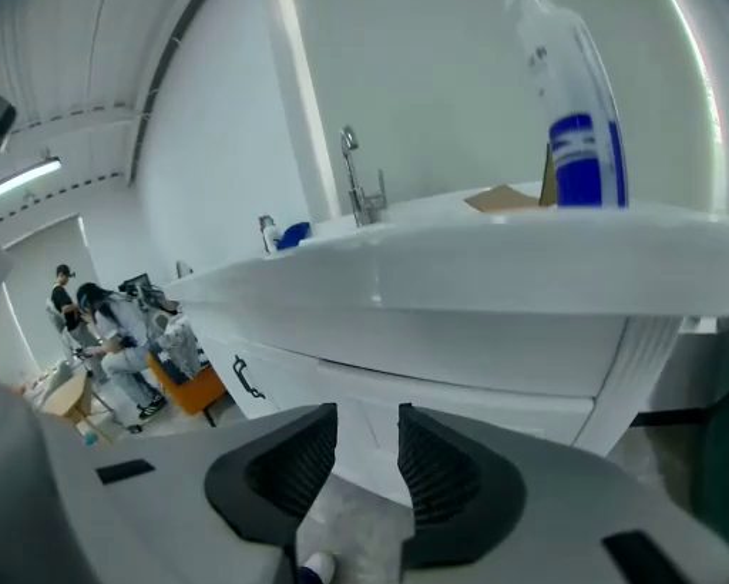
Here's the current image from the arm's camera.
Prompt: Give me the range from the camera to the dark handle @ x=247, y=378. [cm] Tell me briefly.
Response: The dark handle @ x=247, y=378 lies at roughly 48.0 cm from the camera.

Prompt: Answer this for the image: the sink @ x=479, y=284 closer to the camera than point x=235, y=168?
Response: yes

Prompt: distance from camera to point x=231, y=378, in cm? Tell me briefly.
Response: The camera is separated from point x=231, y=378 by 59.0 cm.

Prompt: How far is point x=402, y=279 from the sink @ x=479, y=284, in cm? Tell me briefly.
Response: Going straight from point x=402, y=279 to the sink @ x=479, y=284 covers 4.2 cm.

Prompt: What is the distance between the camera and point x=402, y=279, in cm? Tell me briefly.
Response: Relative to the camera, point x=402, y=279 sits at a depth of 12.2 cm.

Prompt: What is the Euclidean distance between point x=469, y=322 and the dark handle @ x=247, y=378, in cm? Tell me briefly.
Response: Measured in 3D, the distance from point x=469, y=322 to the dark handle @ x=247, y=378 is 54.2 cm.

